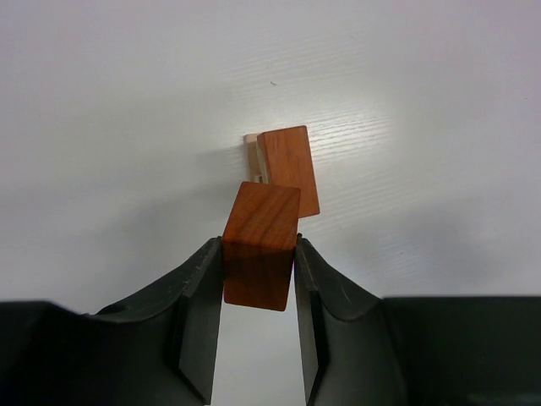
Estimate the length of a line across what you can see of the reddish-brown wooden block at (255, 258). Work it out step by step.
Real size ≈ 5.7 cm
Edge pixels: (249, 306), (266, 185)
Apparent size = √((266 − 249)² + (306 − 185)²) = 122 px
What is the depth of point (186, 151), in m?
0.30
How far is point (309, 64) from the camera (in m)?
0.31
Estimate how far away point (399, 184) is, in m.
0.34
